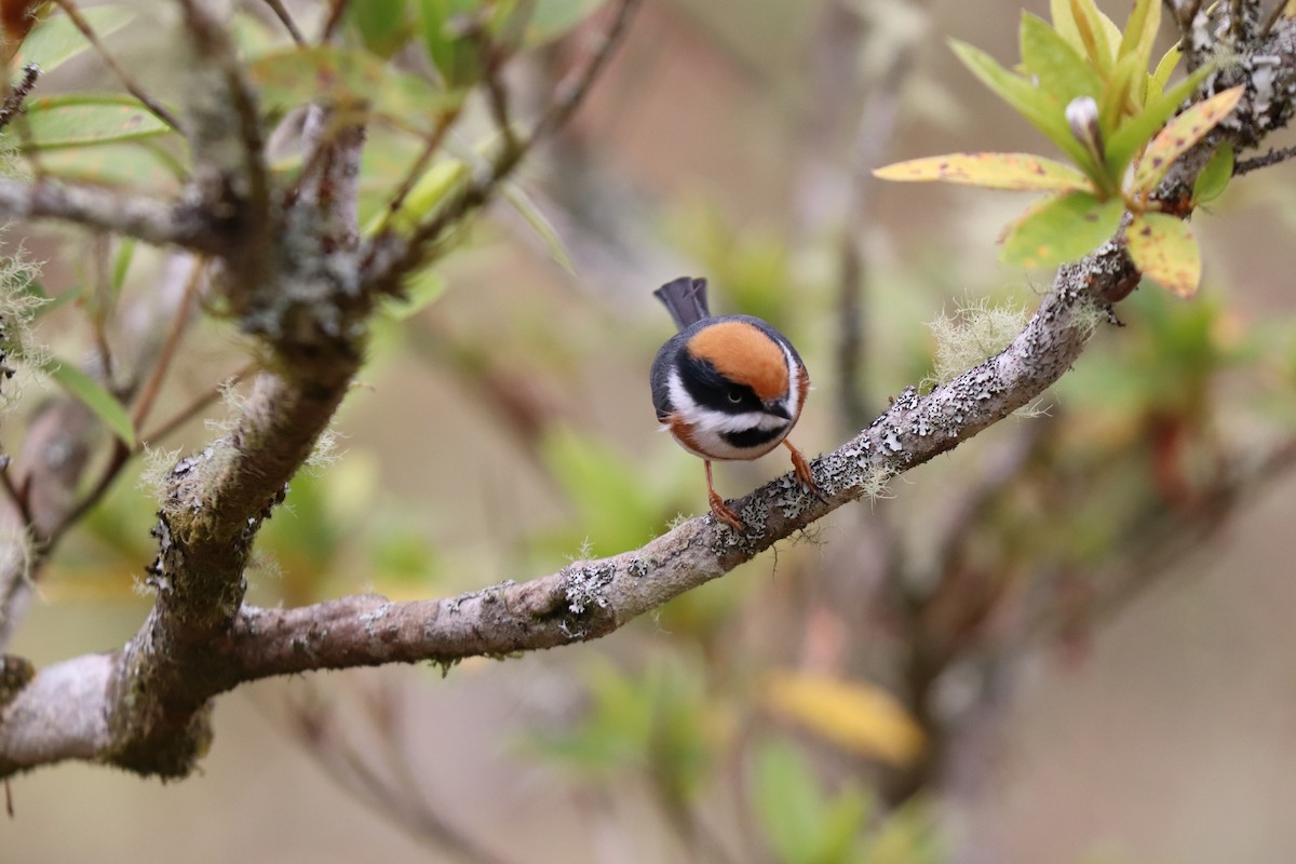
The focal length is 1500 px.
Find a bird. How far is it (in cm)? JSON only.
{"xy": [727, 388], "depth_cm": 42.9}
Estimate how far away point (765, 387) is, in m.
0.424
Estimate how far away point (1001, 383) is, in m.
0.346
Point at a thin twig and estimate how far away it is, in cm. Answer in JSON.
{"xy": [132, 453], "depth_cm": 43.2}
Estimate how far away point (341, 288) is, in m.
0.300
